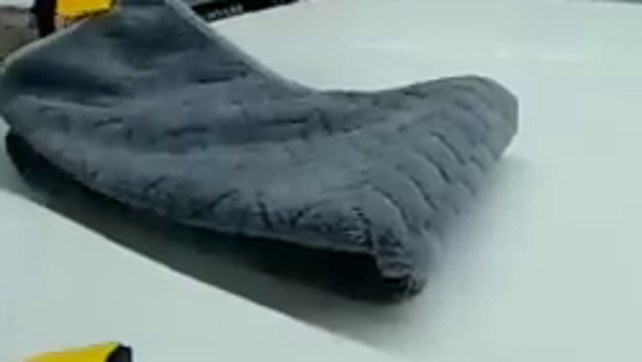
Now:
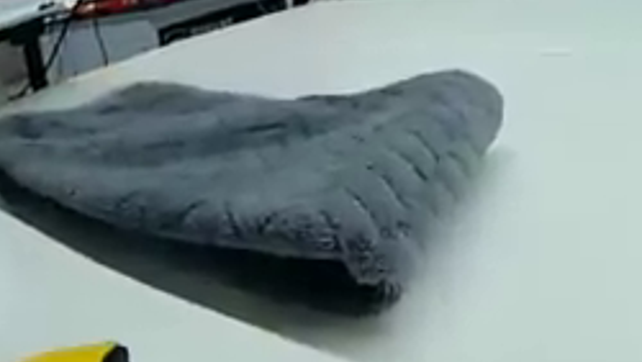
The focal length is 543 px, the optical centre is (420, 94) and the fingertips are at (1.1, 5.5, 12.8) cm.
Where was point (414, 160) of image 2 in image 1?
[439, 162]
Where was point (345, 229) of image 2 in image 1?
[376, 225]
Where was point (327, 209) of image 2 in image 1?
[359, 205]
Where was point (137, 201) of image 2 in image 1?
[165, 187]
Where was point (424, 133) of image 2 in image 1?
[448, 136]
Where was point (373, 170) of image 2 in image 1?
[401, 170]
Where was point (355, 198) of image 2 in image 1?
[386, 196]
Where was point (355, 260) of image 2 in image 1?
[384, 255]
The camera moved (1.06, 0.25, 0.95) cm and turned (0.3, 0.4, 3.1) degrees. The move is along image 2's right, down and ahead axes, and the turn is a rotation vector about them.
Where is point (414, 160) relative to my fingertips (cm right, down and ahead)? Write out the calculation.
In image 1: (439, 162)
Lens distortion: small
Corrected for the turn = (439, 162) rotated by (-0.3, -0.4, -3.1) degrees = (439, 164)
Parallax in x = 439 - 414 = 25 px
Pixels from centre = 439 - 420 = 19 px
Depth = (focal length * move right - pixels from centre * move ahead) / parallax = (543 * 1.06 - 19 * 0.95) / 25 = (575.58 - 18.05) / 25 = 557.53 / 25 = 22.3 cm
Right of the camera = (x - centre x) * depth / focal length = (414 - 420) * 22.3 / 543 = -0.2 cm
Down from the camera = (y - centre y) * depth / focal length = (160 - 94) * 22.3 / 543 = 2.7 cm
From the fingertips = (right, down, depth) - fingertips = (-0.2, 2.7, 22.3) - (1.1, 5.5, 12.8) = (-1.3, -2.8, 9.5) cm
Is that point where the fingertips would close? no
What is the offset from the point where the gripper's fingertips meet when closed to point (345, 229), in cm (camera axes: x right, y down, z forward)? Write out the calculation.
In image 1: (376, 225)
Lens distortion: small
Corrected for the turn = (376, 225) rotated by (-0.3, -0.4, -3.1) degrees = (379, 230)
Parallax in x = 379 - 345 = 34 px
Pixels from centre = 379 - 420 = -41 px
Depth = (focal length * move right - pixels from centre * move ahead) / parallax = (543 * 1.06 - (-41) * 0.95) / 34 = (575.58 - (-38.95)) / 34 = 614.53 / 34 = 18.1 cm
Right of the camera ~ -2.6 cm
Down from the camera ~ 4.7 cm
From the fingertips = (right, down, depth) - fingertips = (-2.6, 4.7, 18.1) - (1.1, 5.5, 12.8) = (-3.7, -0.8, 5.3) cm
Is that point where the fingertips would close? no
